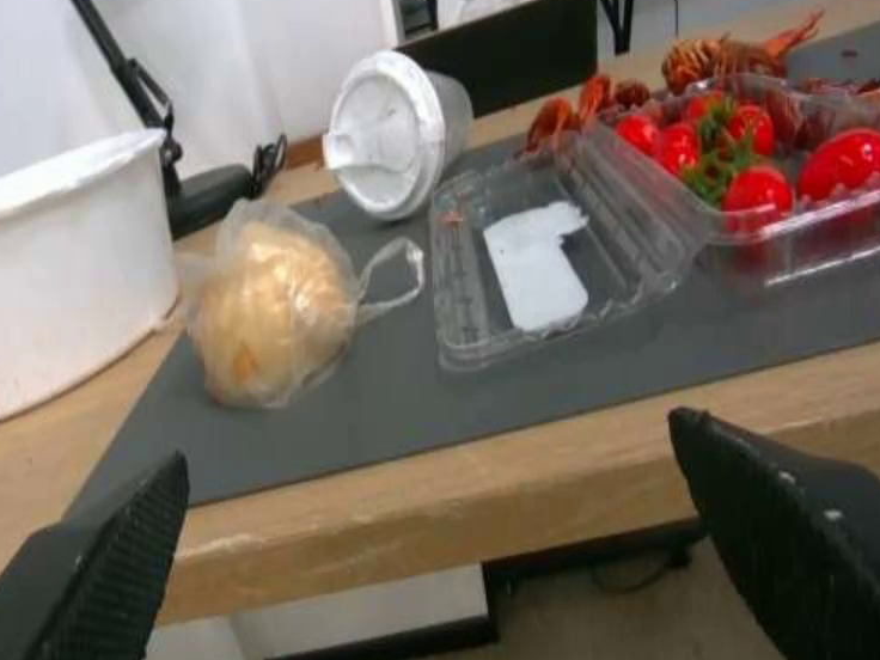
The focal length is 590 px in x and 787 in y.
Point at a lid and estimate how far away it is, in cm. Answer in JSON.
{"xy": [383, 146], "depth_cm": 41.7}
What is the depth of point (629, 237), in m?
0.275
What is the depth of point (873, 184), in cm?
20.9
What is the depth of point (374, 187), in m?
0.430
